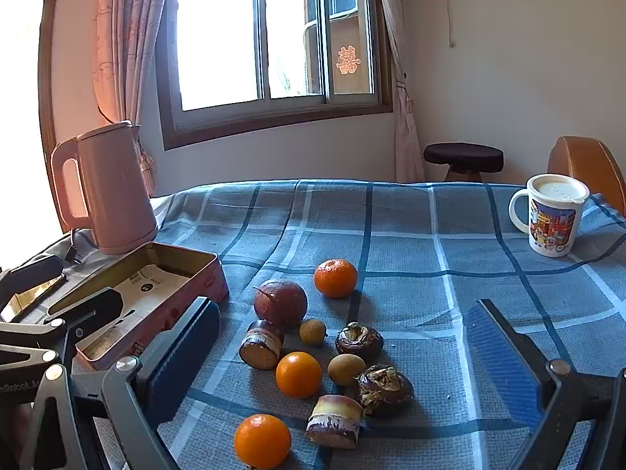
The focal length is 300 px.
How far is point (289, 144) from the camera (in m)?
1.662
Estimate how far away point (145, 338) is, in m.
0.213
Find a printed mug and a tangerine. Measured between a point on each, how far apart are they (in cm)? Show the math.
Printed mug: pixel (552, 221), depth ~ 33.3 cm
Tangerine: pixel (335, 278), depth ~ 31.3 cm
Offset across the image ~ 29.7 cm
Depth offset = 33.3 - 31.3 = 2.0 cm
Distance = sqrt(offset across the image**2 + depth offset**2) = sqrt(29.7**2 + 2.0**2) = 29.8 cm
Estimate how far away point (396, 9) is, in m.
1.960
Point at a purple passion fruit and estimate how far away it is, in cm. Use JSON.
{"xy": [280, 304], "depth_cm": 25.9}
